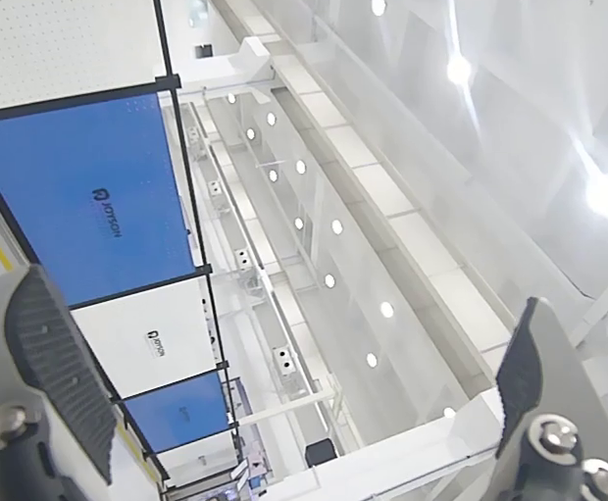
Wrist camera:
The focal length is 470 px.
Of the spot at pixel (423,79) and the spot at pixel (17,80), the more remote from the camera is the spot at pixel (423,79).
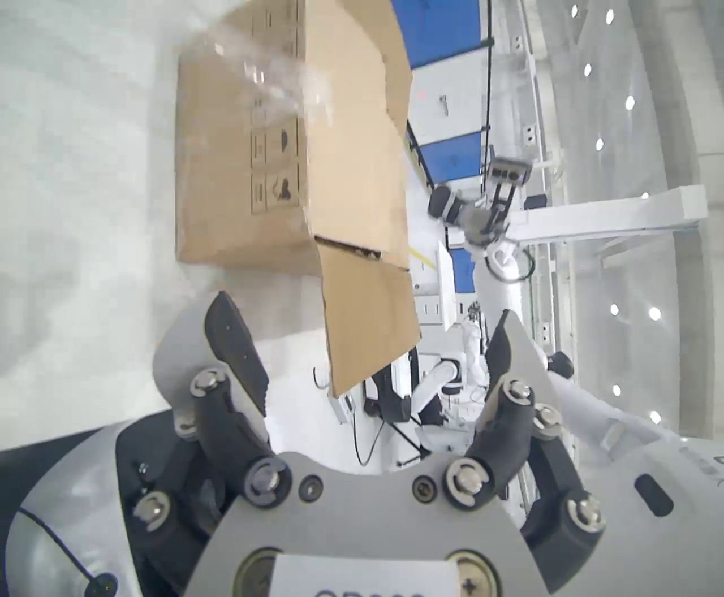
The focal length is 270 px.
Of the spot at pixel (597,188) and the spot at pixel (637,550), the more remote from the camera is the spot at pixel (597,188).
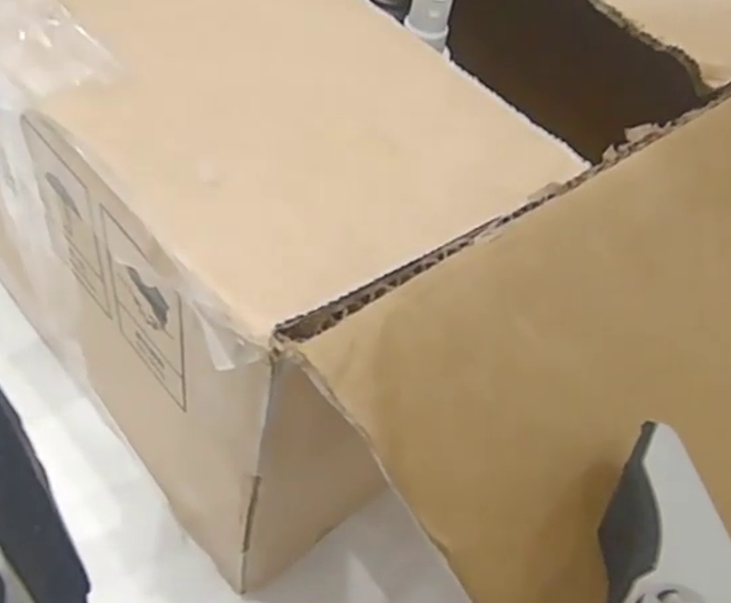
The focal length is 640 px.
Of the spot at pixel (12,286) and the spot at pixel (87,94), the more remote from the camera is the spot at pixel (12,286).
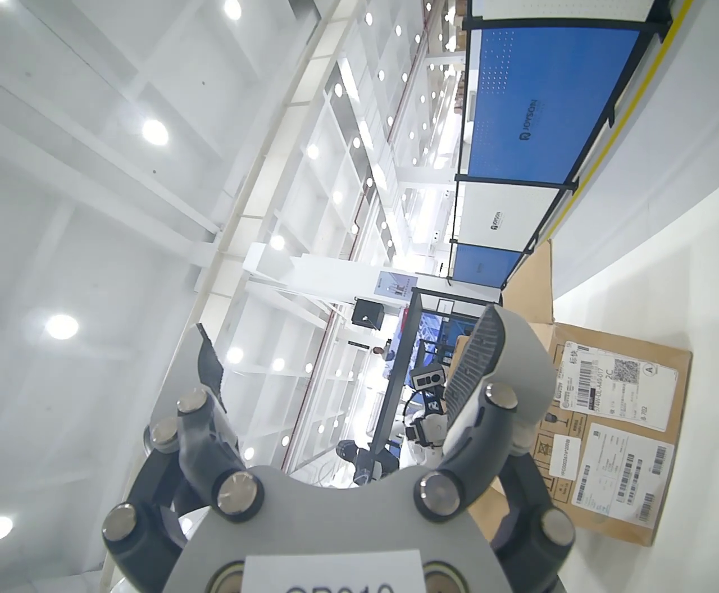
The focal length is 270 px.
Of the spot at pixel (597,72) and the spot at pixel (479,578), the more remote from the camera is the spot at pixel (597,72).
